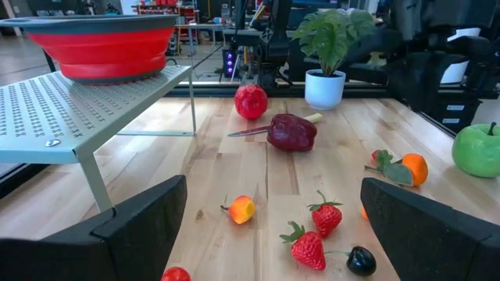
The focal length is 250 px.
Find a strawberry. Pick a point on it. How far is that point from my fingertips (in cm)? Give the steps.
Where the fingertips would meet: pixel (275, 186), depth: about 11.0 cm
Strawberry: pixel (308, 254), depth: about 23.6 cm
Forward = object depth - fingertip depth = 23.6 - 11.0 = 12.6 cm
Right of the fingertips: about 4.2 cm
Down from the fingertips: about 8.5 cm
Straight-line distance = sqrt(forward^2 + right^2 + down^2) = sqrt(12.6^2 + 4.2^2 + 8.5^2) = 15.8 cm
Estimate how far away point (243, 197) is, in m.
0.30
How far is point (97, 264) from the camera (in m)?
0.06
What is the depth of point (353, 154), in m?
0.45
